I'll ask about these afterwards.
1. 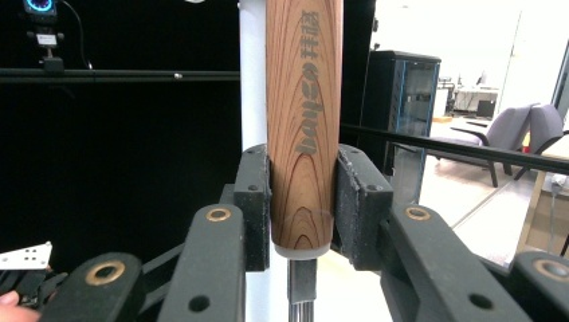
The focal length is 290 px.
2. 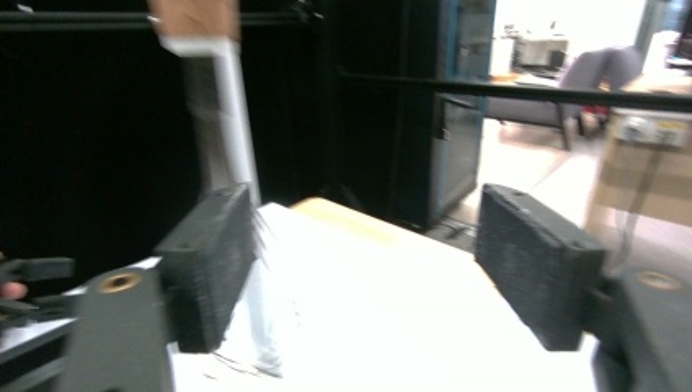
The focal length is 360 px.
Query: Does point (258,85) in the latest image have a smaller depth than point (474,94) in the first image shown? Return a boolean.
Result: true
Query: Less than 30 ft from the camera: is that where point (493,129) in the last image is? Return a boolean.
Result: true
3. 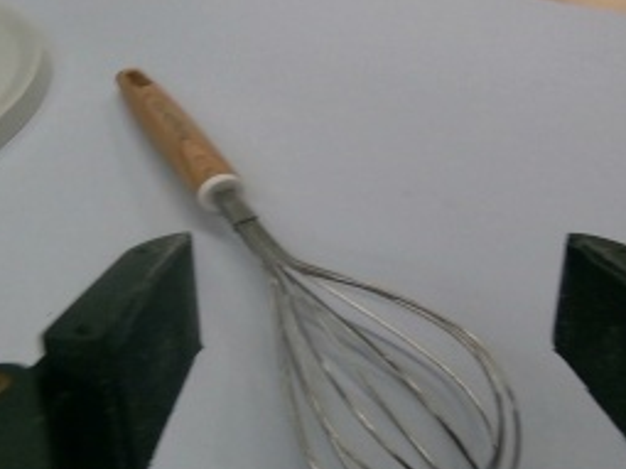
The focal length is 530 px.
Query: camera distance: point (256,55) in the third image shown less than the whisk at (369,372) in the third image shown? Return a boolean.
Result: false
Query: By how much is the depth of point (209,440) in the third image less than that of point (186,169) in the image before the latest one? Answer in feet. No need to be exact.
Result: 3 ft
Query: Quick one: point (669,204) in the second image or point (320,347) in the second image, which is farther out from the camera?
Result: point (669,204) in the second image
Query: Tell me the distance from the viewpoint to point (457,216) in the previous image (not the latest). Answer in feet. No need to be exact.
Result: about 6 ft
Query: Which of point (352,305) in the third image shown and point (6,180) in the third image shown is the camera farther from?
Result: point (6,180) in the third image shown
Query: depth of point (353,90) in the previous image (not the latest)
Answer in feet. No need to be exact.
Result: about 5 ft
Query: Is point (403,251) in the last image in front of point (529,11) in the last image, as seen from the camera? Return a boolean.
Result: true
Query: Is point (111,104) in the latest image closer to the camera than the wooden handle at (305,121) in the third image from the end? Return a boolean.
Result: false
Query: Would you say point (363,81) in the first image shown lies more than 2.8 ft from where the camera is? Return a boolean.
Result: true
